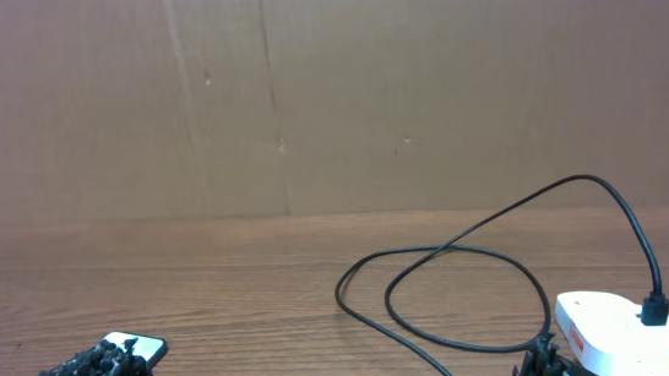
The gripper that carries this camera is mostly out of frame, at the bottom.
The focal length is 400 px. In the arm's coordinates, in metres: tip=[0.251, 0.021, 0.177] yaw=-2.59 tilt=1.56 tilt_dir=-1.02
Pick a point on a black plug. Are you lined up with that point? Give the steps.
Black plug: at (654, 314)
Going straight down, the gripper lands: below the picture
Offset right in the picture ≈ 0.215 m
Offset up in the picture ≈ 0.149 m
Picture right, in the arm's axes = (cos(yaw), sin(yaw)) = (cos(-2.59), sin(-2.59)) = (-0.852, -0.524)
Picture up, in the arm's axes = (-sin(yaw), cos(yaw)) = (0.524, -0.852)
Move = offset right × picture right + offset up × picture up = 0.215 × (-0.852, -0.524) + 0.149 × (0.524, -0.852) = (-0.105, -0.240) m
New position = tip + move = (0.251, 0.021) + (-0.105, -0.240) = (0.146, -0.219) m
Distance to move = √((-0.105)² + (-0.240)²) = 0.262 m
Lined up (within 0.02 m)? 0.262 ≥ 0.02, so no
